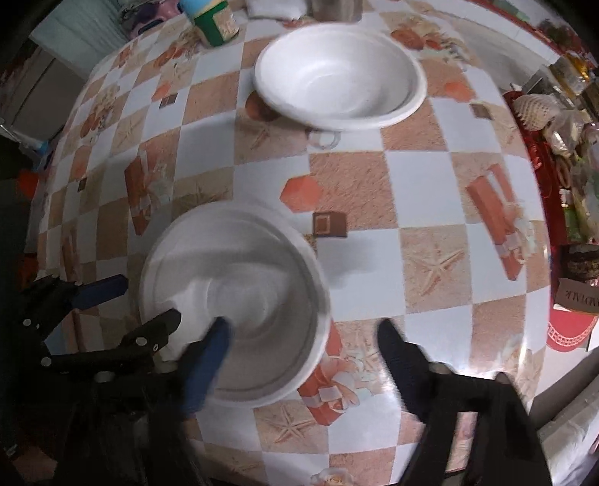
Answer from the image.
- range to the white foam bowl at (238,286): 175 mm
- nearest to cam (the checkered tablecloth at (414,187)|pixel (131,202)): the checkered tablecloth at (414,187)
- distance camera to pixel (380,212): 170 mm
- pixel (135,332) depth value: 105 mm
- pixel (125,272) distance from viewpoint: 192 mm
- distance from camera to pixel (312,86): 184 mm
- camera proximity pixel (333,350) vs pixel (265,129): pixel (333,350)
